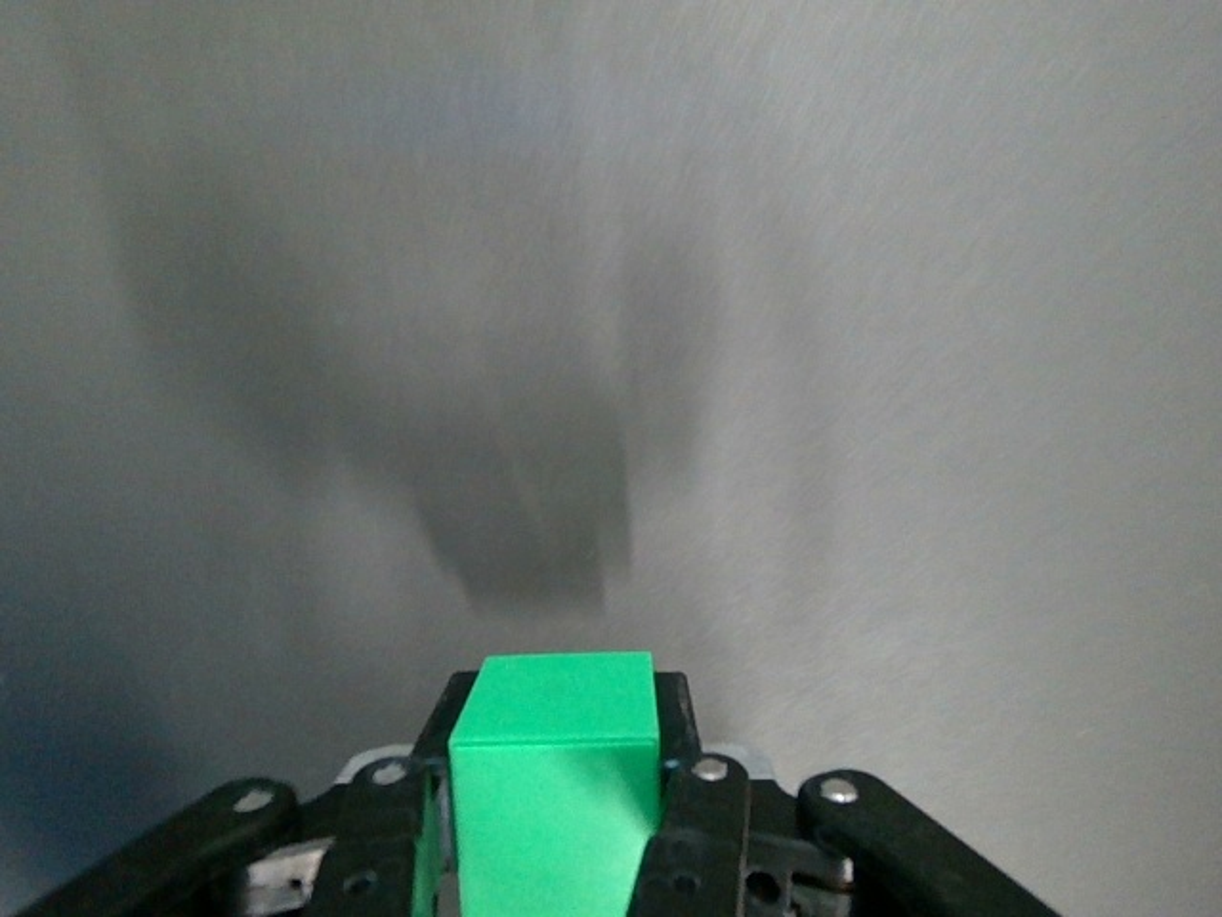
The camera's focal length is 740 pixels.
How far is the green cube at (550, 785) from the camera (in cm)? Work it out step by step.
Physical size ≈ 3.3 cm
Edge pixels: (453, 785), (659, 785)
Size in pixels = 659 - 453 = 206 px
Depth = focal length × physical size / size in pixels = 740 × 3.3 / 206 = 11.9 cm
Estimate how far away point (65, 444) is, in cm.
18.8
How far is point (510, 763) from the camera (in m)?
0.118
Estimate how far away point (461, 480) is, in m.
0.190
